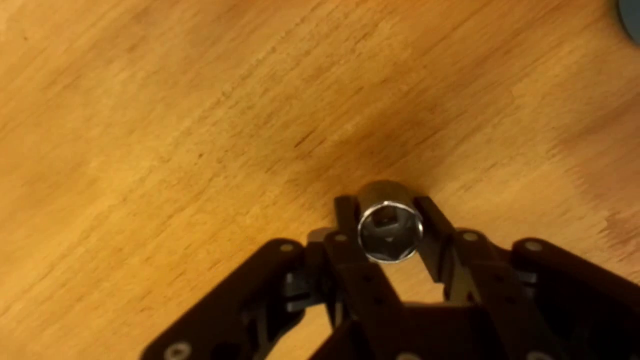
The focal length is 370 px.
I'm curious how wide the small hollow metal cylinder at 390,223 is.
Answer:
Approximately 2.6 centimetres
